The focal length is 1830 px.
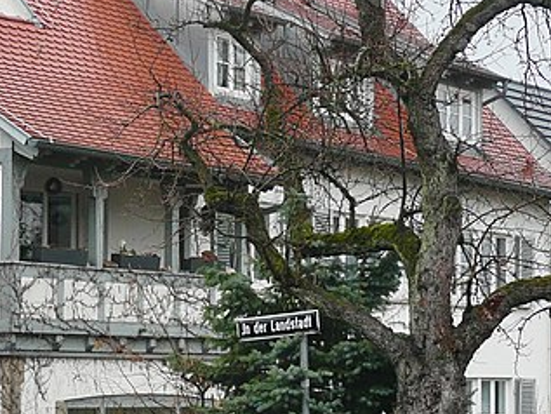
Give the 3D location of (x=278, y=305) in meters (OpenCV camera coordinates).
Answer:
(0.04, 1.06, 19.79)

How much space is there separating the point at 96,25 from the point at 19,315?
24.3 ft

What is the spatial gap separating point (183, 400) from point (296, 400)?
561 centimetres

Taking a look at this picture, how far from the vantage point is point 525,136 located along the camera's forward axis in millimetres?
42147

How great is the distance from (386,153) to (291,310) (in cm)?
1326

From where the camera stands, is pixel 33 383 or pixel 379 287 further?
pixel 33 383

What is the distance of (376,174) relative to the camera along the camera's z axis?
104 ft

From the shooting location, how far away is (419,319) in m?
18.3

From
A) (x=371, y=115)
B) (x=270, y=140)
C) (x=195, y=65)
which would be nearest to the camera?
(x=270, y=140)

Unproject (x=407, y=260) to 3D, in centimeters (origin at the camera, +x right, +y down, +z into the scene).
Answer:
(136, 55, 1898)

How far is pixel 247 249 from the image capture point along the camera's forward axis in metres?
28.7

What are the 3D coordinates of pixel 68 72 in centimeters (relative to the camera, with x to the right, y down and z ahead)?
(-325, -211, 2862)

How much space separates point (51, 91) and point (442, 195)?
1020 centimetres

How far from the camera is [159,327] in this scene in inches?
1078

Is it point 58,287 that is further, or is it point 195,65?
point 195,65

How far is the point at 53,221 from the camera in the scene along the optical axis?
28.6 meters

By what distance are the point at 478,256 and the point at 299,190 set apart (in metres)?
2.05

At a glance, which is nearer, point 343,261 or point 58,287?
point 343,261

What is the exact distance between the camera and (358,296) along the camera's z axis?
19.9m

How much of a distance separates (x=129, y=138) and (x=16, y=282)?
322 centimetres

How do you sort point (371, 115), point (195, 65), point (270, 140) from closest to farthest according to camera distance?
point (270, 140) < point (371, 115) < point (195, 65)

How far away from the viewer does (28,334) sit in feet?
83.3

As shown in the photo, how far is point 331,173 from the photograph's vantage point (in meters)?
22.1
